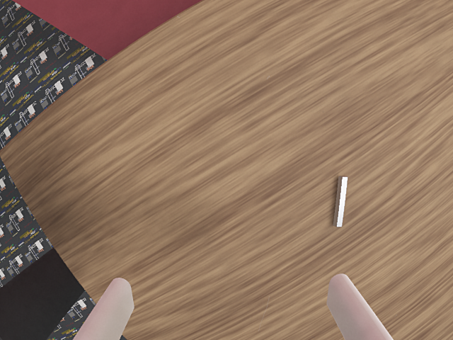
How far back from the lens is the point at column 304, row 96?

around 22.4cm

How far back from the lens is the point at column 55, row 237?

around 23.2cm

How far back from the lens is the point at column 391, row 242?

around 24.1cm

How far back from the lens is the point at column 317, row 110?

around 22.6cm

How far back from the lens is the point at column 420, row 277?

around 24.8cm

